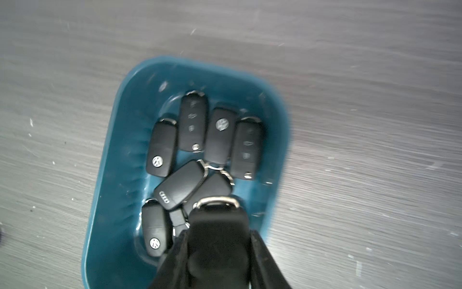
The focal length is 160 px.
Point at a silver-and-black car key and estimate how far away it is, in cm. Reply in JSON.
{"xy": [156, 225], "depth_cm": 19.9}
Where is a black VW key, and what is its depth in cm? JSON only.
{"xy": [220, 131], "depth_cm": 18.5}
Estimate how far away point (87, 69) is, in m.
0.233
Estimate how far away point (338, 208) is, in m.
0.191
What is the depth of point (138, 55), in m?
0.222
